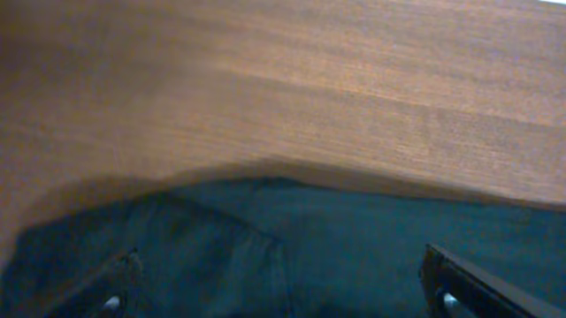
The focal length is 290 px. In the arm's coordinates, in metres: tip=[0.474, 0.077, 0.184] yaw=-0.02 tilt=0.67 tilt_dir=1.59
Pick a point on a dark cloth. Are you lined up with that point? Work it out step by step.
Dark cloth: pixel (266, 257)
Going straight down, the gripper lands at: (287, 234)
Gap right in the picture ≈ -0.019 m
Gap up in the picture ≈ -0.020 m
Picture right, in the arm's axes = (cos(yaw), sin(yaw)) = (cos(-0.02), sin(-0.02)) = (1.000, -0.020)
Picture up, in the arm's axes = (-sin(yaw), cos(yaw)) = (0.020, 1.000)
Move = gap right × picture right + gap up × picture up = -0.019 × (1.000, -0.020) + (-0.020) × (0.020, 1.000) = (-0.019, -0.020) m
New position = tip + move = (0.474, 0.077) + (-0.019, -0.020) = (0.455, 0.057) m
Distance to move = √((-0.019)² + (-0.020)²) = 0.028 m
Lined up (within 0.02 m)? 0.028 ≥ 0.02, so no
